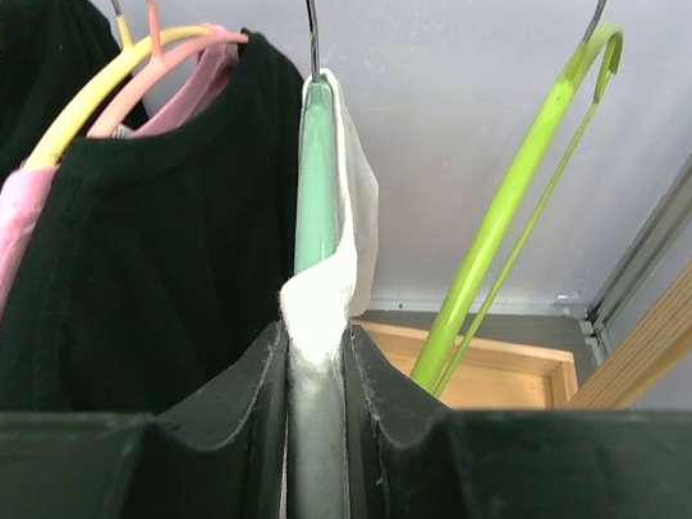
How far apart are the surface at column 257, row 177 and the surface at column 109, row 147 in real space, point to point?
7.7 inches
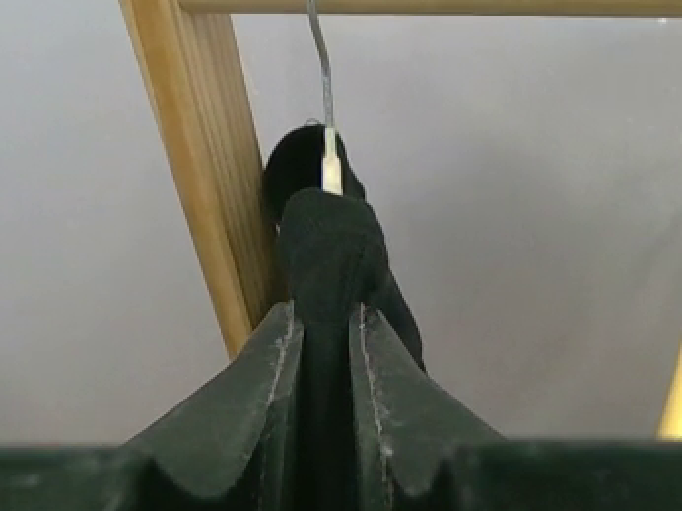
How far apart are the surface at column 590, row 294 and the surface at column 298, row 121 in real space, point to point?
9.9 inches
